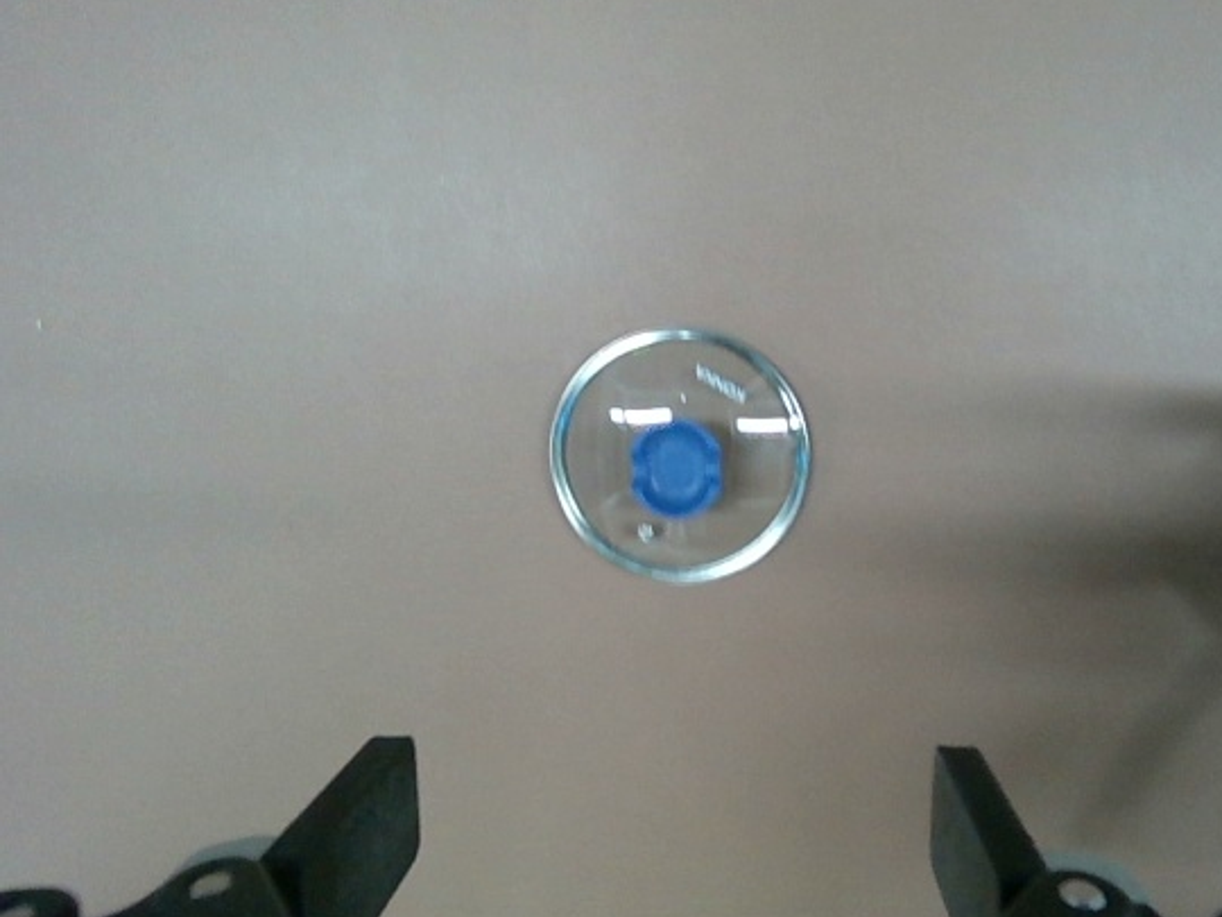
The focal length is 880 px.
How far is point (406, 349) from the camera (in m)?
0.58
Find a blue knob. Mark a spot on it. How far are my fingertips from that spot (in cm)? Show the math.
Where the fingertips would meet: at (676, 796), depth: about 16.4 cm
Blue knob: at (675, 456), depth: about 53.5 cm
Ahead = object depth - fingertip depth = 53.5 - 16.4 = 37.1 cm
Right of the fingertips: about -2.4 cm
Down from the fingertips: about -6.7 cm
Total distance = sqrt(ahead^2 + right^2 + down^2) = sqrt(37.1^2 + (-2.4)^2 + (-6.7)^2) = 37.8 cm
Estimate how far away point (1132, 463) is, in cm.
59.5
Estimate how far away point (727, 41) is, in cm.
54.9
